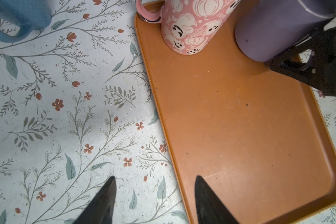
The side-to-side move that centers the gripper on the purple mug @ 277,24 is 16.3 cm to the right.
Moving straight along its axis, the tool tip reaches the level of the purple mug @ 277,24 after 14.2 cm.
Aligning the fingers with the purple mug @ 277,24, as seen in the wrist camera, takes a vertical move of 9.5 cm up.
